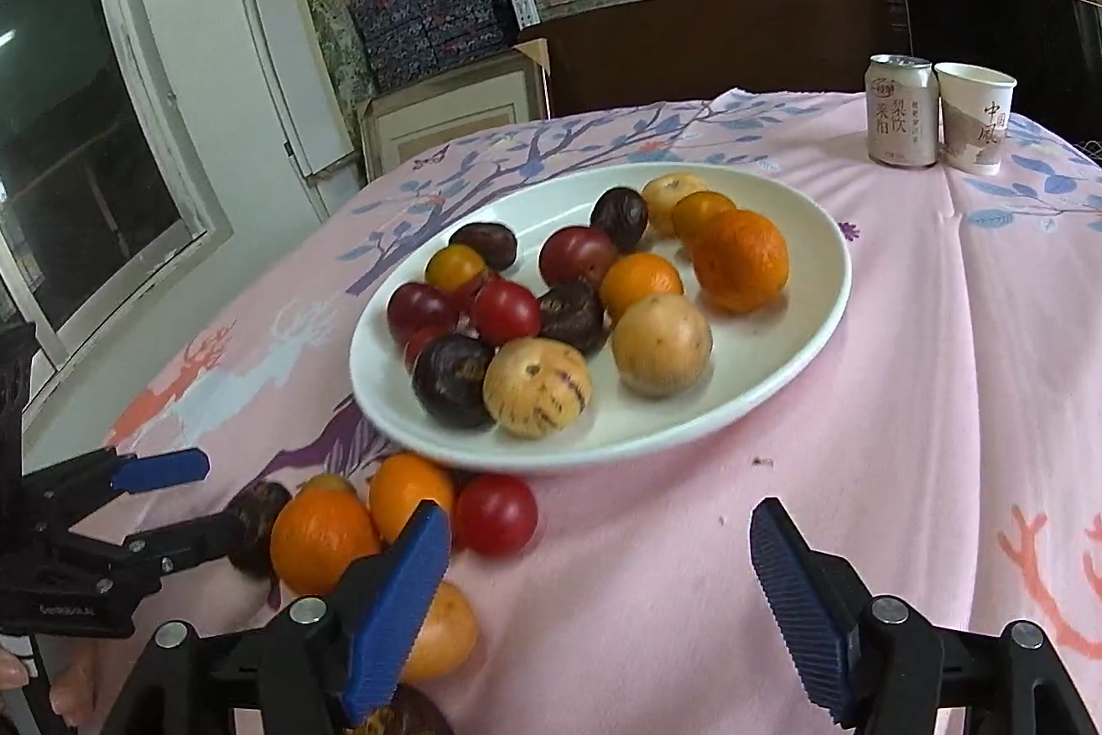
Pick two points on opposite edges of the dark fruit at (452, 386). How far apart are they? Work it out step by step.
True span ≈ 4.0 cm
Endpoints: (452, 426), (453, 333)
Apparent span = √((453 − 452)² + (426 − 333)²) = 93 px
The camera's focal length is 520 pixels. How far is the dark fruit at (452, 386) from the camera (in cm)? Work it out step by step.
Distance from the camera = focal length × true span / apparent span = 520 × 4.0 / 93 = 22.4 cm
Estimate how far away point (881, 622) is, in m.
0.068
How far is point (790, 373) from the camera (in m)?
0.167
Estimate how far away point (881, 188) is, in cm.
32.9
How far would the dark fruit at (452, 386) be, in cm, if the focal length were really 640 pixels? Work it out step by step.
Distance from the camera = focal length × true span / apparent span = 640 × 4.0 / 93 = 27.5 cm
